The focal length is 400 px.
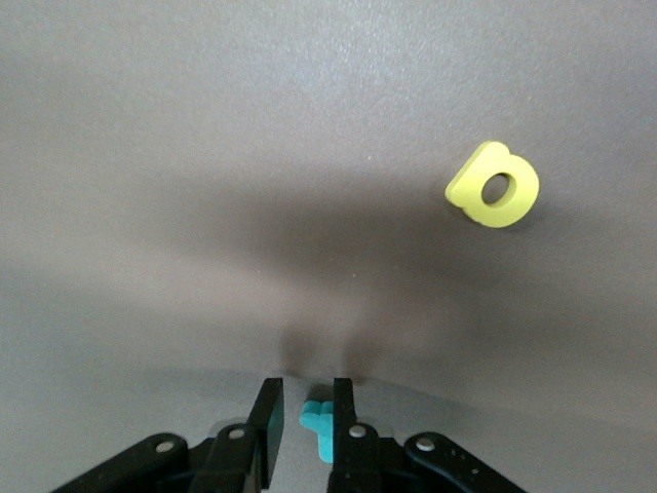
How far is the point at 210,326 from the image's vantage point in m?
0.161

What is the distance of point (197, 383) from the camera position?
0.169m

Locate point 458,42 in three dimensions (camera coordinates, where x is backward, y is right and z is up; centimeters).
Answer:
(-12.4, 4.0, 6.6)

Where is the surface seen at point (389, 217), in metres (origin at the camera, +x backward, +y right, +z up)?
(-0.142, 0.021, 0.012)

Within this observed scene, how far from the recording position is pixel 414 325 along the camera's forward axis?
0.502 feet

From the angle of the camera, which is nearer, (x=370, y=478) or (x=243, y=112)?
(x=370, y=478)

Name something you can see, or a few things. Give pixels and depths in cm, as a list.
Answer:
- brown tabletop (205, 154): 14.1 cm
- teal letter (318, 426): 15.3 cm

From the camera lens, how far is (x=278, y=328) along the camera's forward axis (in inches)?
6.24

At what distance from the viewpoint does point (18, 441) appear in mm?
187

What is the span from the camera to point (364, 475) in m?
0.091

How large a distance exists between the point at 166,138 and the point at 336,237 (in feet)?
0.230

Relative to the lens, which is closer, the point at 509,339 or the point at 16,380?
the point at 509,339

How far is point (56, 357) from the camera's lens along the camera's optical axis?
17.2cm

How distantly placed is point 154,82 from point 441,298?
0.128 meters

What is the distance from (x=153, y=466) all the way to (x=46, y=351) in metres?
0.106

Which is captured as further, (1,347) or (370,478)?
(1,347)

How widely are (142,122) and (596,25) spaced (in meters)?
0.151

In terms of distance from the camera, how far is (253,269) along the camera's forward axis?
152 mm
